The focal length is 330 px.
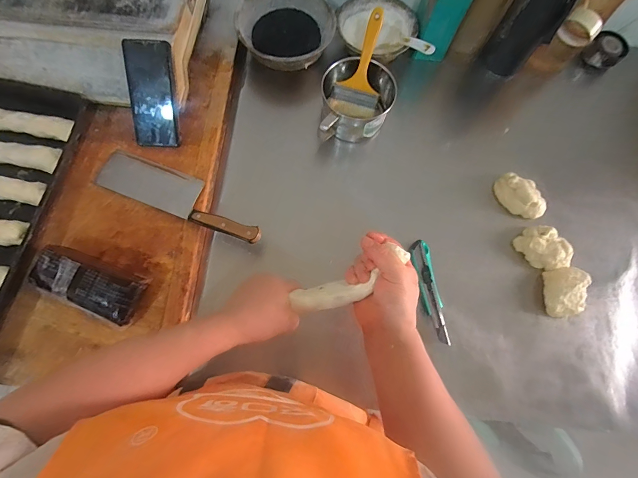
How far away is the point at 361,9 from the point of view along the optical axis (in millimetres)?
673

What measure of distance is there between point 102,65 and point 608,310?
953 mm

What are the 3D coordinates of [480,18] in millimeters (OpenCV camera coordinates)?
(303, -414, 625)

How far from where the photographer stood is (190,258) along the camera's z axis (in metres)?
0.53

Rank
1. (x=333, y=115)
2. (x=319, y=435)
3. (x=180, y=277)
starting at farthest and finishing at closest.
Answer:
(x=333, y=115), (x=180, y=277), (x=319, y=435)

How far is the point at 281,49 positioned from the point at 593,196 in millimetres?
678

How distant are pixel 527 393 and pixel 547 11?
2.079ft

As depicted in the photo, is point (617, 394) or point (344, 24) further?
point (344, 24)

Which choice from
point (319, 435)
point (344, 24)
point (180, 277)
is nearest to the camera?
point (319, 435)

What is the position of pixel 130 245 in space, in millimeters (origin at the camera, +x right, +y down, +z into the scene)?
(-302, 11, 523)

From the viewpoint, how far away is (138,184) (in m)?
0.56

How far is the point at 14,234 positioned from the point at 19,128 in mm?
206

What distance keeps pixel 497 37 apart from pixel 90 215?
0.81 meters

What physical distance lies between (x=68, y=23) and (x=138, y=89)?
0.472 feet

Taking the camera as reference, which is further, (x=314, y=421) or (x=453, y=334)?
(x=453, y=334)

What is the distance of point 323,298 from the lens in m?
0.41

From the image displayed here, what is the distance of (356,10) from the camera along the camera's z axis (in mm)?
671

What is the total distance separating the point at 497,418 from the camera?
1.737 feet

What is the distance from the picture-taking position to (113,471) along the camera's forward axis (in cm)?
19.3

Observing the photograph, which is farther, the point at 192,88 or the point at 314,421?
the point at 192,88

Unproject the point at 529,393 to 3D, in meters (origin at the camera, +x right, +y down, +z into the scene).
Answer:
(0.340, 0.251, 0.537)

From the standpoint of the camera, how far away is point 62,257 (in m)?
0.46

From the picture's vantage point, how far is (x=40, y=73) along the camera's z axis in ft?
1.86
